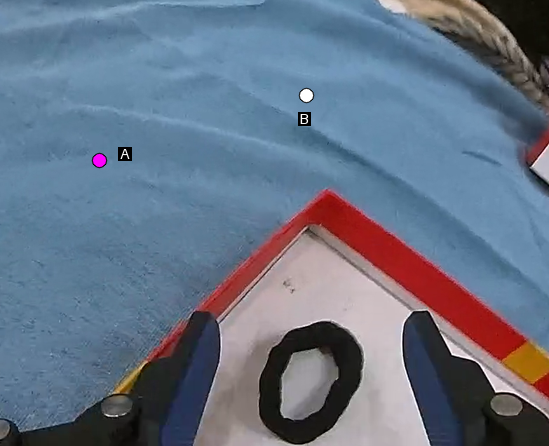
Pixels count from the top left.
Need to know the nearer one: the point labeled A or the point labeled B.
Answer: The point labeled A
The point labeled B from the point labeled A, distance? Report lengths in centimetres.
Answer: 15.0 cm
